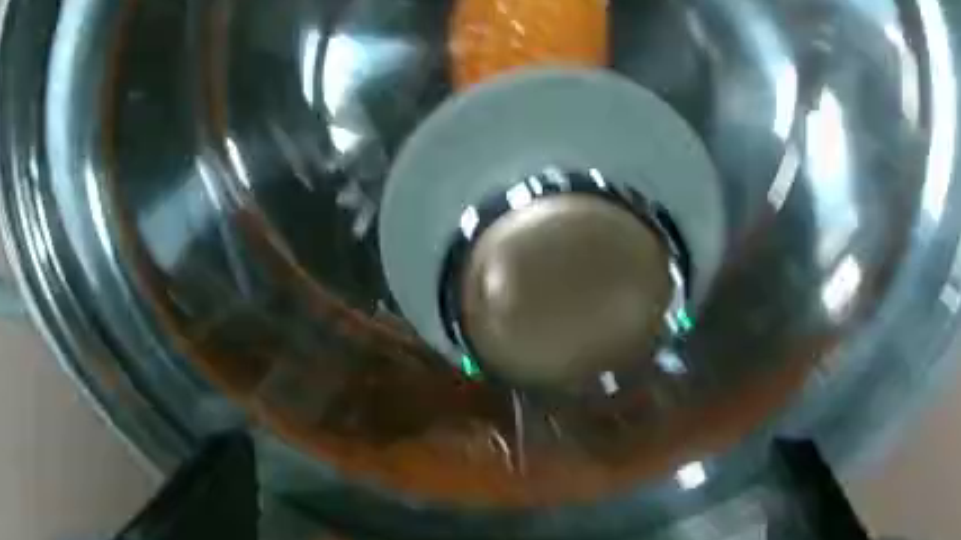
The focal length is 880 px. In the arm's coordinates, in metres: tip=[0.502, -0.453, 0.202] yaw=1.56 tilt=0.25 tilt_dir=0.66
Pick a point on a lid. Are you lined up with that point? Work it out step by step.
Lid: at (784, 43)
Spot straight below the gripper: (509, 389)
Gap right in the image ~ 0.090 m
Gap up in the image ~ 0.050 m
Image right, in the arm's axes = (cos(yaw), sin(yaw)) = (cos(1.56), sin(1.56)) = (0.011, 1.000)
Image up, in the arm's axes = (-sin(yaw), cos(yaw)) = (-1.000, 0.011)
Move = gap right * image right + gap up * image up = 0.090 * (0.011, 1.000) + 0.050 * (-1.000, 0.011) = (-0.049, 0.091) m
Goal = tip + move = (0.502, -0.453) + (-0.049, 0.091) = (0.453, -0.362) m
Length of the move = sqrt((-0.049)**2 + 0.091**2) = 0.103 m
Lined up (within 0.02 m)? 0.103 >= 0.02, so no
